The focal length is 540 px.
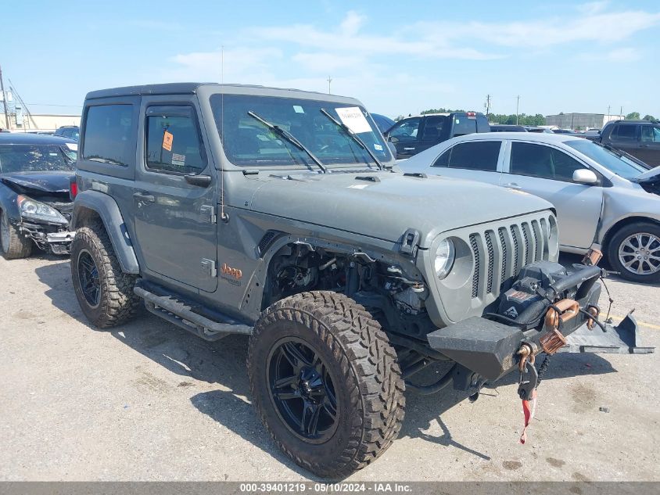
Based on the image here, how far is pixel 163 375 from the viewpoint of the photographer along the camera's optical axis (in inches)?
166

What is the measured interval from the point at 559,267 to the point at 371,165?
69.4 inches

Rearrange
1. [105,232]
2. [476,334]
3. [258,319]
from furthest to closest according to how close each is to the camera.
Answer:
[105,232] → [258,319] → [476,334]

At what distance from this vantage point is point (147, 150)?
14.4 feet

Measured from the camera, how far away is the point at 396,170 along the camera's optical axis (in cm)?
459

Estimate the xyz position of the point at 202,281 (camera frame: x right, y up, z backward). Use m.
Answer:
(-0.92, -0.25, -3.92)

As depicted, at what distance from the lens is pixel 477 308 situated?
9.79 feet

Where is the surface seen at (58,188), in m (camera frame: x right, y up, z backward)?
(-3.71, 0.81, -7.42)

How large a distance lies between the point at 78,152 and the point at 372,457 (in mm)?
4310

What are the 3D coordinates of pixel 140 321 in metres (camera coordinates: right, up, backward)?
(-1.85, -0.72, -5.30)

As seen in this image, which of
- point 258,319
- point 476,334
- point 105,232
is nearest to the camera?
point 476,334

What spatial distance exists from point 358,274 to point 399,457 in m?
1.10

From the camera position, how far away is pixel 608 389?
159 inches

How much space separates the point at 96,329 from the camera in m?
5.13

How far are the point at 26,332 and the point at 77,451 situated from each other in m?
2.27

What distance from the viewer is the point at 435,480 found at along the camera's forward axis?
299 cm

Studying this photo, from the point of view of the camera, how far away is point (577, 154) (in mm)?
6951

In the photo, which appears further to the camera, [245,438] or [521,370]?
[245,438]

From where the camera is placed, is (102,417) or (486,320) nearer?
(486,320)

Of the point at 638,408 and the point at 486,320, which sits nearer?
the point at 486,320

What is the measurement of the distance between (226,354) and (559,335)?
275 cm

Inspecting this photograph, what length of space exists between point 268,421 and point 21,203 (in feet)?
19.1

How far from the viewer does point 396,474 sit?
3035 mm
